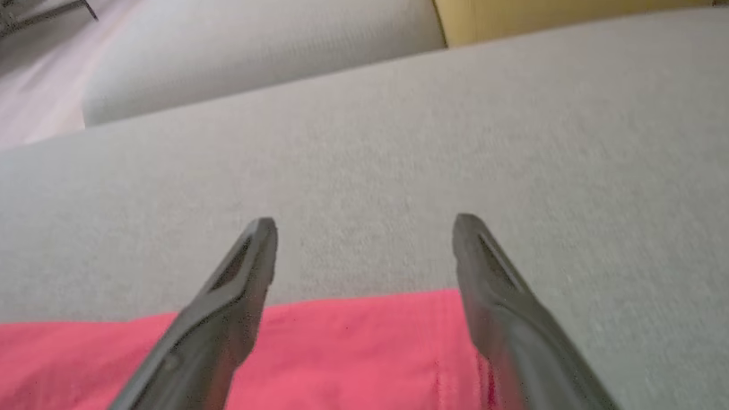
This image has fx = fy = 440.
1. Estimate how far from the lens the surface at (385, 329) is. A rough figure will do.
around 21 cm
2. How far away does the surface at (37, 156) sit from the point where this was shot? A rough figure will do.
around 47 cm
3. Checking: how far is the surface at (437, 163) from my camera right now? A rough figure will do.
around 30 cm
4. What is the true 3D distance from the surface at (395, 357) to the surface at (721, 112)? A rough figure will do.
around 27 cm
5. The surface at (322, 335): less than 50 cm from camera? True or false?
true
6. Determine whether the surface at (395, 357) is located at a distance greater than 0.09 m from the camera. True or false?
true
